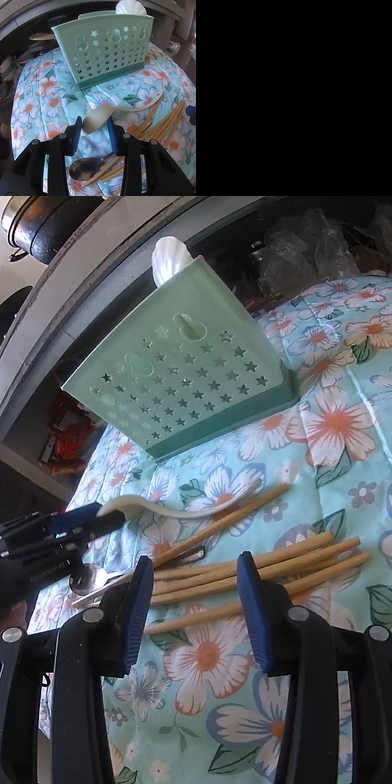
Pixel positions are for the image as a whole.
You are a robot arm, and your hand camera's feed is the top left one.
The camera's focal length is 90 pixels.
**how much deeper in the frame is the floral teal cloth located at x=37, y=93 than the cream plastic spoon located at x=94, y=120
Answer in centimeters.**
7.0 cm more distance.

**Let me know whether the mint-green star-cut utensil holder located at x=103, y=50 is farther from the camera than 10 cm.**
Yes

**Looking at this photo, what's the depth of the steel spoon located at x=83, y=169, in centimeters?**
It's about 10.0 cm away.

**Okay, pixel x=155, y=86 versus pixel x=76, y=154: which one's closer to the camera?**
Pixel x=76, y=154 sits closer.

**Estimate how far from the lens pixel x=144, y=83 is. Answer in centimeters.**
Roughly 17.7 cm from the viewpoint.

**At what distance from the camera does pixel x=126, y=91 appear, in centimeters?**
17.4 cm.

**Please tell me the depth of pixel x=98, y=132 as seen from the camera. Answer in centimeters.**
14.6 cm or so.

